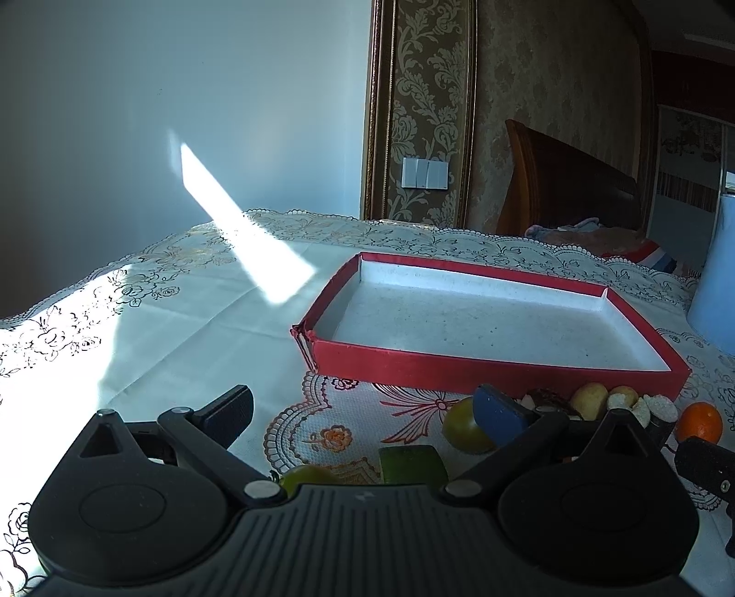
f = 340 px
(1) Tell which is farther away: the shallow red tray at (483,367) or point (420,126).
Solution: point (420,126)
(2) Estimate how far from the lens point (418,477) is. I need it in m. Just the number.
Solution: 0.132
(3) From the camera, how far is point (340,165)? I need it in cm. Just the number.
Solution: 88.2
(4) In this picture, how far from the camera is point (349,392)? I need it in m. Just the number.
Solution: 0.221
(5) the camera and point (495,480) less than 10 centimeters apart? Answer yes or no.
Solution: yes
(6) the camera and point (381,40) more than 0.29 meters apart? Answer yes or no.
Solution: yes
